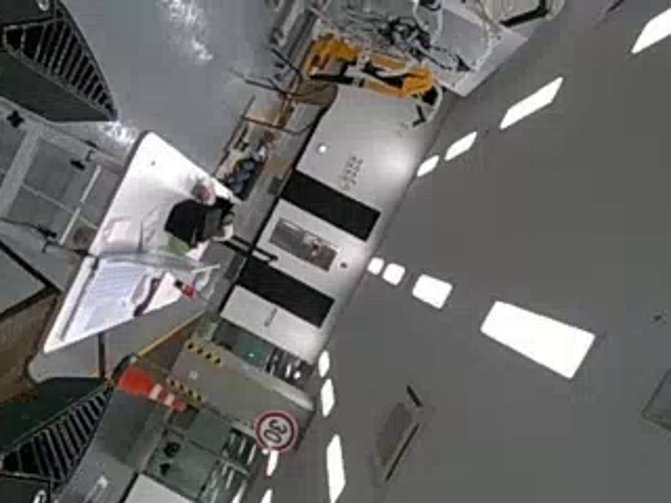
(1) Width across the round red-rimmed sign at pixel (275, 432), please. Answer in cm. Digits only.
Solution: 47
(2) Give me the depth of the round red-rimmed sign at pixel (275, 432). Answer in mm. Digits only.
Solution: 5054
